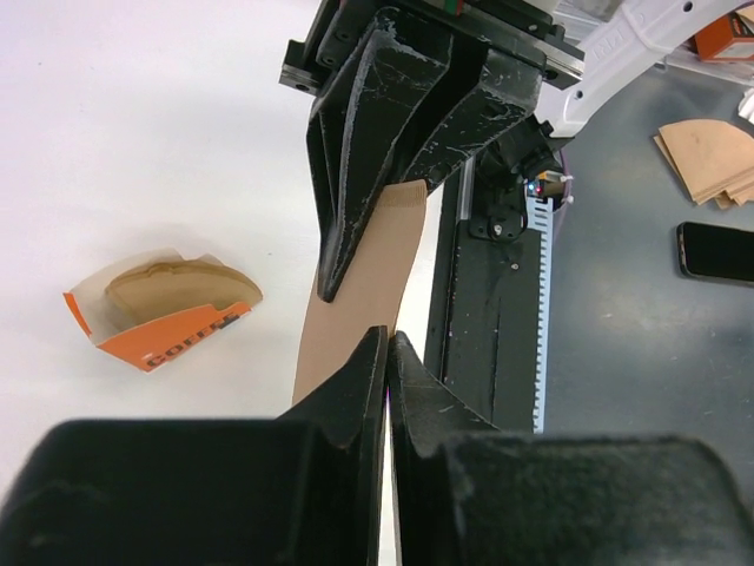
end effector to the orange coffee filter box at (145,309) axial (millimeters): 172
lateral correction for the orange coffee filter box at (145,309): left
